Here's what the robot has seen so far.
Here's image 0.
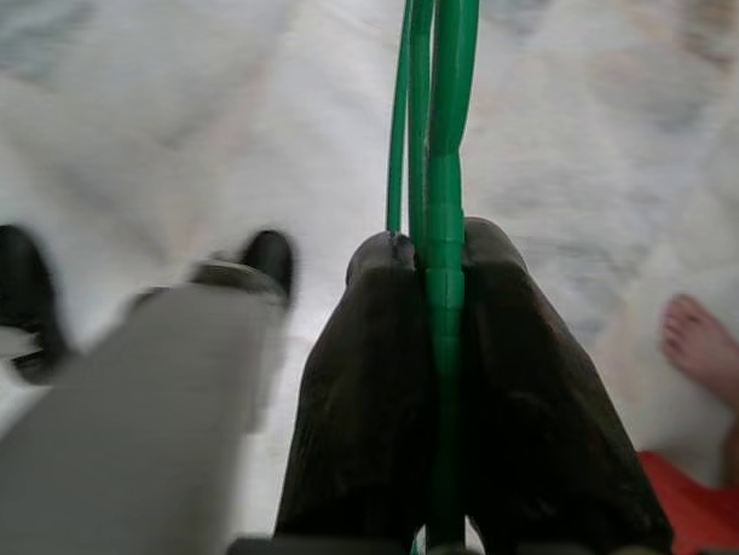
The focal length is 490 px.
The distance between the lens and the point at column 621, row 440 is 2.6 inches.
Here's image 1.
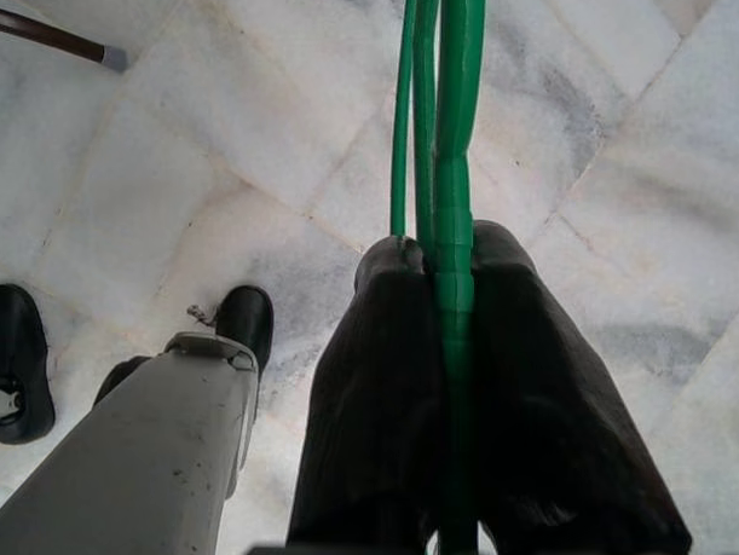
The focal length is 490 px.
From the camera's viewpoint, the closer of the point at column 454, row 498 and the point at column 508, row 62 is the point at column 454, row 498.
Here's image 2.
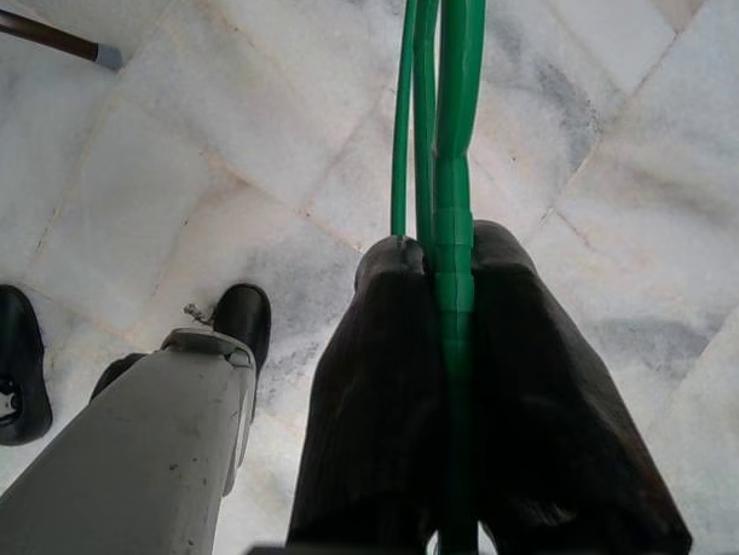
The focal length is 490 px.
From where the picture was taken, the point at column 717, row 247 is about 27.8 inches away.
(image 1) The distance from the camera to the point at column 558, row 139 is 25.8 inches.
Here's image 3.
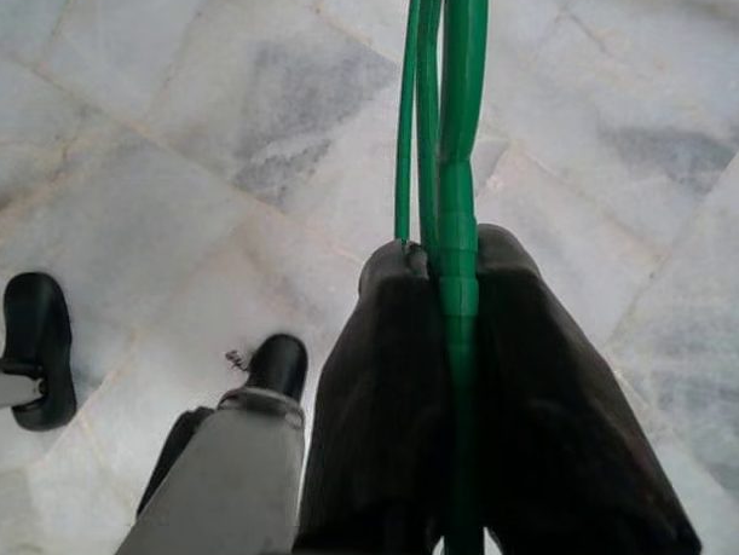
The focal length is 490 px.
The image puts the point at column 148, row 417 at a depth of 24.4 inches.
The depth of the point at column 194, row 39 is 23.9 inches.
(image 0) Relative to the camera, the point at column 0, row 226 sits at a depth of 21.9 inches.
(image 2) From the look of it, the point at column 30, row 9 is 21.8 inches from the camera.
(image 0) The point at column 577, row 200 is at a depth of 26.6 inches.
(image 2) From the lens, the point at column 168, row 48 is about 22.8 inches away.
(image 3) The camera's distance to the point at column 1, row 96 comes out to 23.1 inches.
